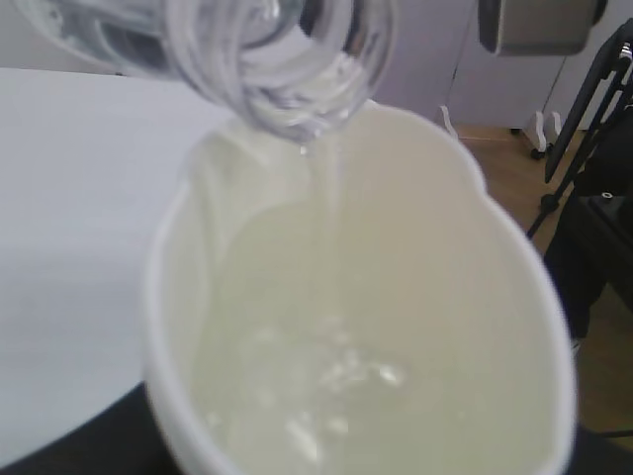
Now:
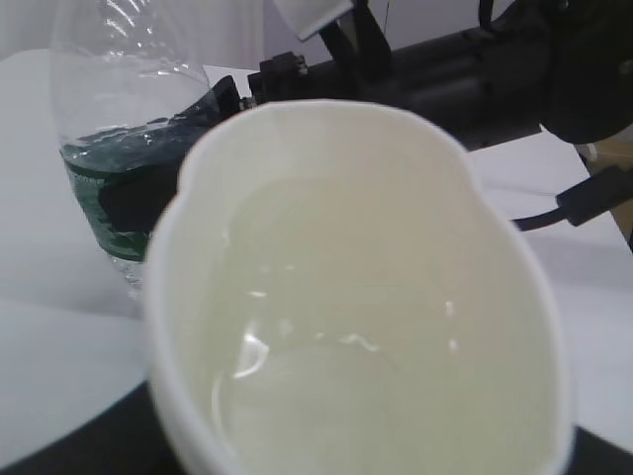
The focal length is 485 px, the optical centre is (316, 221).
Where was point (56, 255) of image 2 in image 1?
out of view
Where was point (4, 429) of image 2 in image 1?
out of view
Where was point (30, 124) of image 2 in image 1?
out of view
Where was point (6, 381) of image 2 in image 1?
out of view
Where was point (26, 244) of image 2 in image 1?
out of view
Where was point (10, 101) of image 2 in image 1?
out of view
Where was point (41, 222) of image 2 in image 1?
out of view
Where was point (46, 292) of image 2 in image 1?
out of view
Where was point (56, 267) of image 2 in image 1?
out of view
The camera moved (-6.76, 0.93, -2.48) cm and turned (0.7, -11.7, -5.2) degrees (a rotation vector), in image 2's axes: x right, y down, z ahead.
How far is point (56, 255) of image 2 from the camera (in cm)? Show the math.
Same point in image 1: out of view, so can't triangulate
Estimated depth ≈ 29.2 cm
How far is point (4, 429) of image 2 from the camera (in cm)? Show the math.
Same point in image 1: out of view, so can't triangulate
Estimated depth ≈ 20.6 cm
